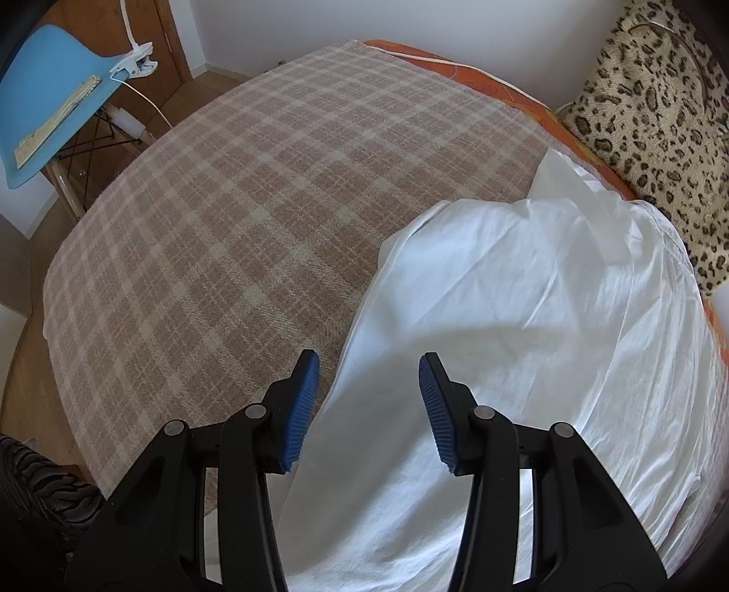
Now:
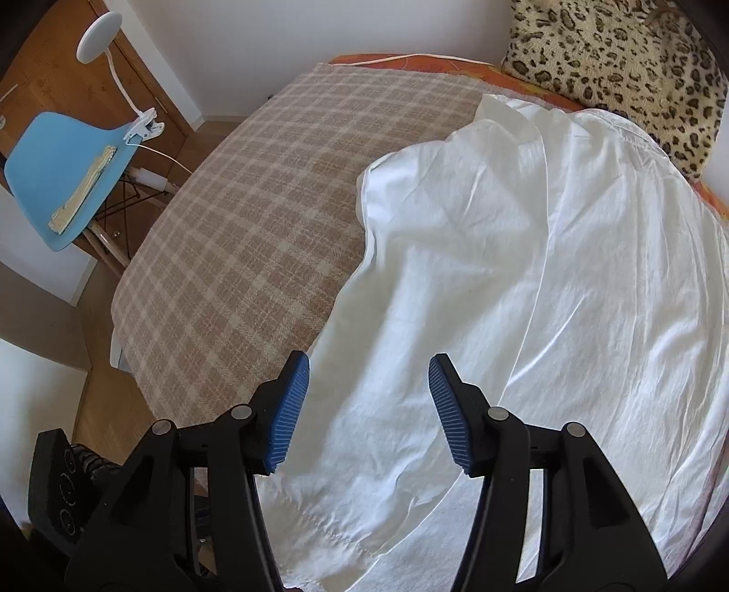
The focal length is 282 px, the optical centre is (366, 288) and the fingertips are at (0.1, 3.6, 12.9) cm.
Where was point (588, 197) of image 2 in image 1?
[629, 318]
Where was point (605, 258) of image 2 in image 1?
[625, 395]
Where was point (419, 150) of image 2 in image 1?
[483, 216]
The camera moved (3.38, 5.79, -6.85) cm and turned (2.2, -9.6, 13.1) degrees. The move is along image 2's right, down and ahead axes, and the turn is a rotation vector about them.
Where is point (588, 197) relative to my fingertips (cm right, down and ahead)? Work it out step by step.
Same point in image 1: (629, 318)
Lens distortion: too large to triangulate
Estimated depth ≈ 17.7 cm
Right of the camera ≈ 19.2 cm
Down from the camera ≈ -7.9 cm
From the fingertips = (right, down, depth) − fingertips = (19.2, -7.9, 17.7) − (0.1, 3.6, 12.9) = (19.1, -11.5, 4.8) cm
Between the fingers? no
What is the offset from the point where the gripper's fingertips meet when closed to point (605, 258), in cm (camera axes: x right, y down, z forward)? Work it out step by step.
Same point in image 1: (625, 395)
Lens distortion: too large to triangulate
Estimated depth ≈ 15.2 cm
Right of the camera ≈ 17.7 cm
Down from the camera ≈ -2.3 cm
From the fingertips = (right, down, depth) − fingertips = (17.7, -2.3, 15.2) − (0.1, 3.6, 12.9) = (17.6, -5.9, 2.3) cm
Between the fingers? no
